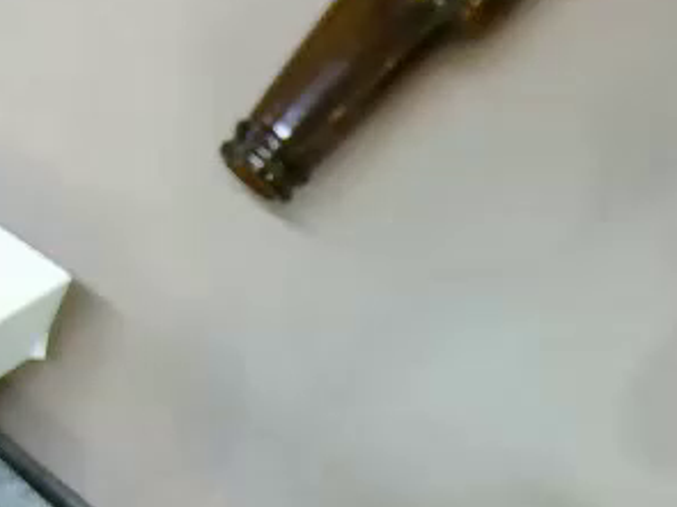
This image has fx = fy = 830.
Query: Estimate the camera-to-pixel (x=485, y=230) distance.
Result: 10.3 in
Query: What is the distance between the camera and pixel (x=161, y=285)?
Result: 10.3 in
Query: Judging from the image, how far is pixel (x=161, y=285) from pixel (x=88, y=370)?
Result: 1.4 in
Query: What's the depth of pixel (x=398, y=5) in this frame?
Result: 9.4 in
